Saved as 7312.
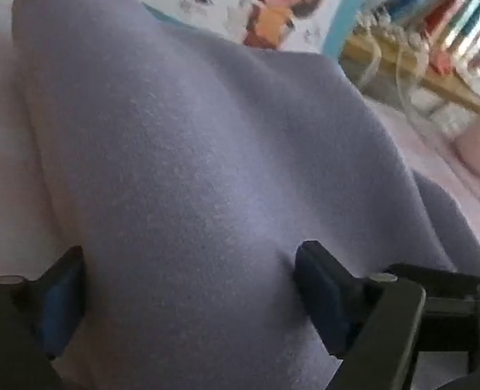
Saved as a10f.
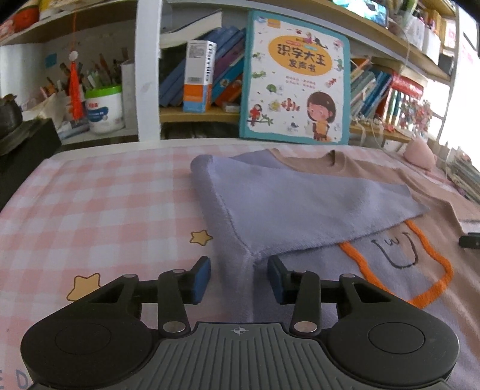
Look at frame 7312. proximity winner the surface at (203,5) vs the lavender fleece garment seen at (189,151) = lavender fleece garment seen at (189,151)
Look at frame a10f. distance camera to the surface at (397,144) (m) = 0.539
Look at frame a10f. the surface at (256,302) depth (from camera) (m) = 0.136
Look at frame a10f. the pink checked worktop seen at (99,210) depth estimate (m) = 0.210
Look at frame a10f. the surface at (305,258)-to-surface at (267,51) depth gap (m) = 0.188
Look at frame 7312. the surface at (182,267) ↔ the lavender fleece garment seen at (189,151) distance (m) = 0.040
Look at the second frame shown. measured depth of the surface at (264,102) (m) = 0.393
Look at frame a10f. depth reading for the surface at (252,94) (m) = 0.386
